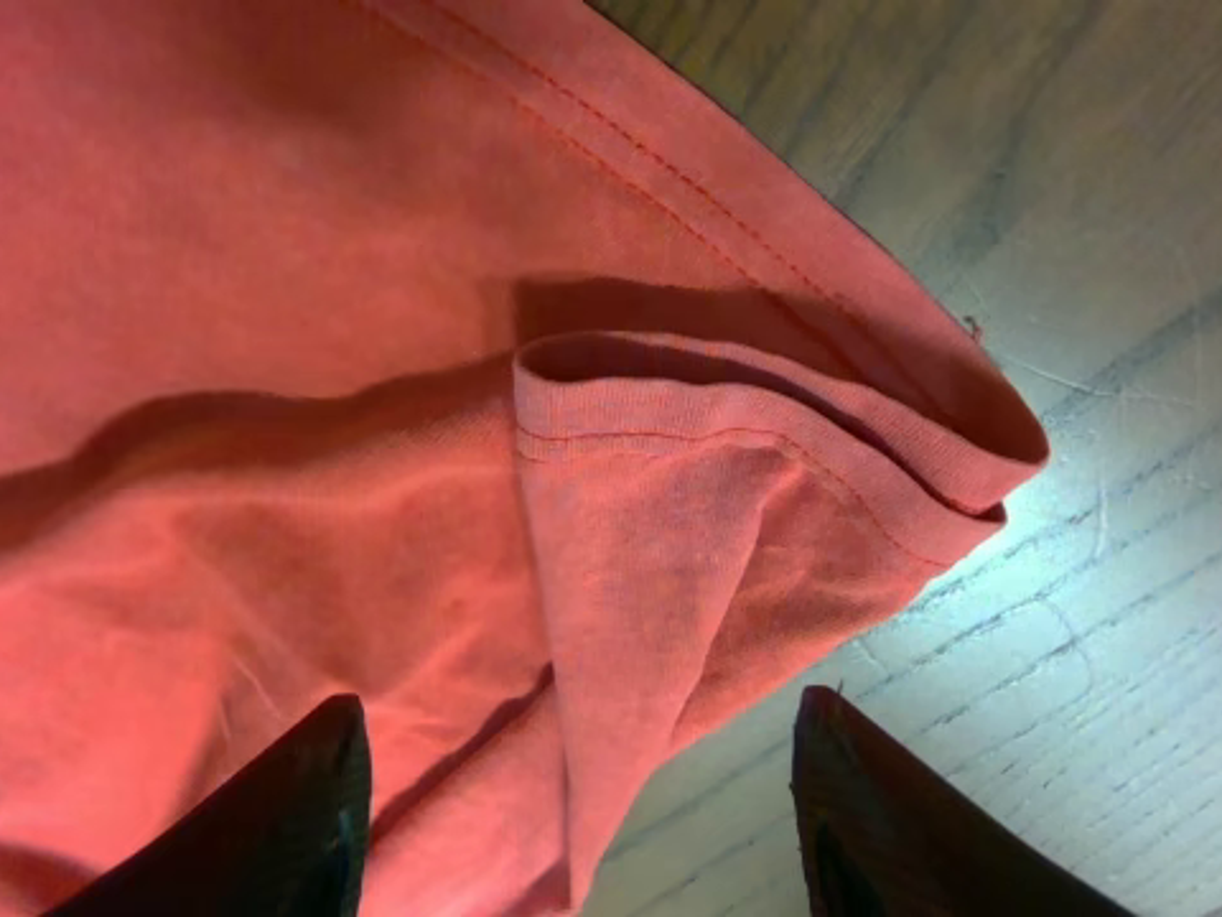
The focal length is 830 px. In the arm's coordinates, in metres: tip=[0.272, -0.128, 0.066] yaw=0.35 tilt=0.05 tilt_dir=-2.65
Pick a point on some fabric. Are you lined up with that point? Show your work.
Fabric: pixel (347, 365)
Where the gripper would land: (593, 497)
Gap right in the image ≈ -0.048 m
Gap up in the image ≈ 0.021 m
Image right, in the arm's axes = (cos(yaw), sin(yaw)) = (cos(0.35), sin(0.35)) = (0.939, 0.343)
Image up, in the arm's axes = (-sin(yaw), cos(yaw)) = (-0.343, 0.939)
Move = gap right · image right + gap up · image up = -0.048 · (0.939, 0.343) + 0.021 · (-0.343, 0.939) = (-0.052, 0.003) m
Goal = tip + move = (0.272, -0.128) + (-0.052, 0.003) = (0.220, -0.125) m
Distance to move = √((-0.052)² + 0.003²) = 0.052 m
Lined up (within 0.02 m)? 0.052 ≥ 0.02, so no
